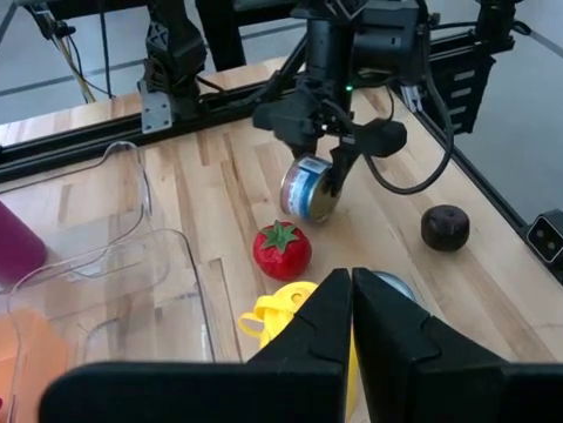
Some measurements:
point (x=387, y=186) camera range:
487 millimeters
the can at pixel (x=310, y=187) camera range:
449 millimeters
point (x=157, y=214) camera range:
562 millimeters
